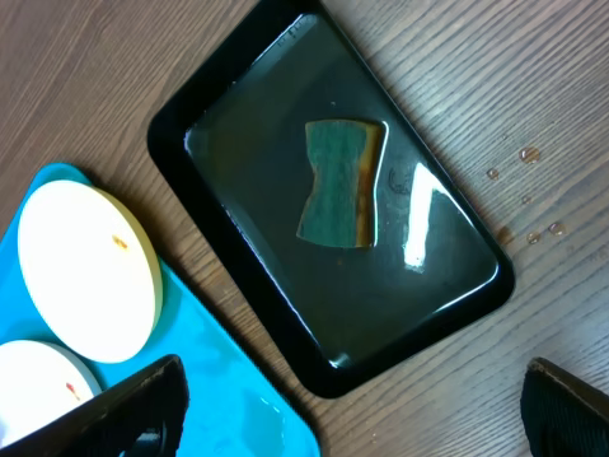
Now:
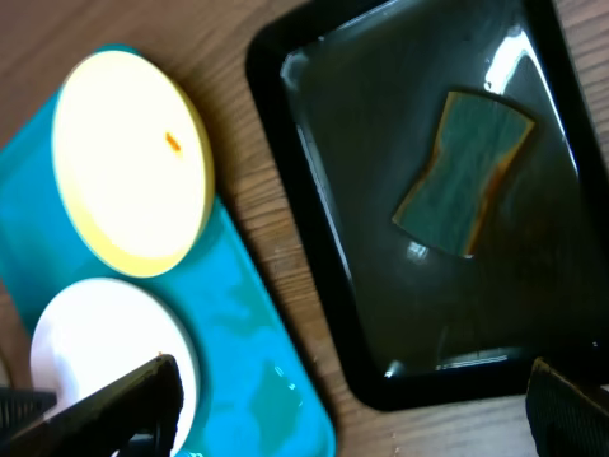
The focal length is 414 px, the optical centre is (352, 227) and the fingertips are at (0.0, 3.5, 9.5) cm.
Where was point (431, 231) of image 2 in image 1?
[325, 234]
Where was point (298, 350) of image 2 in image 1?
[265, 372]
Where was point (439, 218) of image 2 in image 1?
[327, 222]
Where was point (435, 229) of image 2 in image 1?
[327, 232]
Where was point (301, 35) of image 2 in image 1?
[191, 113]
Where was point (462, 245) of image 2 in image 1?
[353, 238]
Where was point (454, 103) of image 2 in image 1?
[310, 130]
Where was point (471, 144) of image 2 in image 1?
[330, 157]
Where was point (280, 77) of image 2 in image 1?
[185, 150]
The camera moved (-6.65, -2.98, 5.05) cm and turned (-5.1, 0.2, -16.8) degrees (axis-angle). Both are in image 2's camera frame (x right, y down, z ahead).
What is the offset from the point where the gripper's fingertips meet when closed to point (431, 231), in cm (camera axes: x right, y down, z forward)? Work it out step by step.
Same point in image 1: (325, 234)
Lens distortion: small
Corrected for the turn = (325, 234) rotated by (5.1, -0.2, 16.8) degrees = (328, 189)
Parallax in x = 328 - 431 = -103 px
Pixels from centre = 328 - 352 = -24 px
Depth = (focal length × move right - pixels from centre × move ahead) / parallax = (414 × (-6.65) - (-24) × 5.05) / (-103) = (-2753.1 - (-121.2)) / (-103) = -2631.9 / (-103) = 25.6 cm
Right of the camera = (x - centre x) × depth / focal length = (431 - 352) × 25.6 / 414 = 4.9 cm
Down from the camera = (y - centre y) × depth / focal length = (231 - 227) × 25.6 / 414 = 0.2 cm
From the fingertips = (right, down, depth) - fingertips = (4.9, 0.2, 25.6) - (0.0, 3.5, 9.5) = (4.9, -3.3, 16.1) cm
Between the fingers? no
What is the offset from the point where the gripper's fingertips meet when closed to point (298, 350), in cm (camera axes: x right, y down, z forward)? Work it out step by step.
Same point in image 1: (265, 372)
Lens distortion: small
Corrected for the turn = (265, 372) rotated by (5.1, -0.2, 16.8) degrees = (234, 302)
Parallax in x = 234 - 298 = -64 px
Pixels from centre = 234 - 352 = -118 px
Depth = (focal length × move right - pixels from centre × move ahead) / parallax = (414 × (-6.65) - (-118) × 5.05) / (-64) = (-2753.1 - (-595.9)) / (-64) = -2157.2 / (-64) = 33.7 cm
Right of the camera = (x - centre x) × depth / focal length = (298 - 352) × 33.7 / 414 = -4.4 cm
Down from the camera = (y - centre y) × depth / focal length = (350 - 227) × 33.7 / 414 = 10.0 cm
From the fingertips = (right, down, depth) - fingertips = (-4.4, 10.0, 33.7) - (0.0, 3.5, 9.5) = (-4.4, 6.5, 24.2) cm
Between the fingers? no
